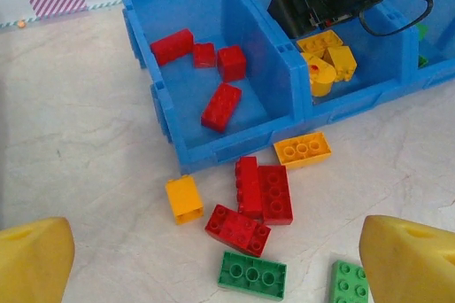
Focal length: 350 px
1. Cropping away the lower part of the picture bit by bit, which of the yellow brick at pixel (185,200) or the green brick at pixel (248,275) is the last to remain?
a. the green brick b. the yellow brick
b
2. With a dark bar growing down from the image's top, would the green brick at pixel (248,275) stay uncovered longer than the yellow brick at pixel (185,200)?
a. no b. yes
b
